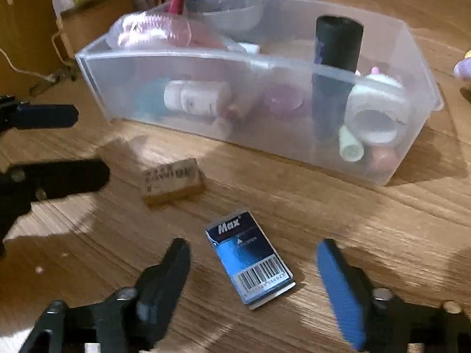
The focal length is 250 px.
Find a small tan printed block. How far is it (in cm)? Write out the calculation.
Location: (171, 182)
Edge pixels: (141, 191), (202, 172)
Span in the image = √((202 - 141)² + (191 - 172)²) = 64 px
Actual span ≈ 4.1 cm
Depth = focal length × actual span / span in the image = 250 × 4.1 / 64 = 16.0 cm
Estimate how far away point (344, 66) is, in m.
0.121
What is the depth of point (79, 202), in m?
0.159
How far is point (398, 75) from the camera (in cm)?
18.1
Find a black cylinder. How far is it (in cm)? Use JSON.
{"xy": [335, 49], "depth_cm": 11.4}
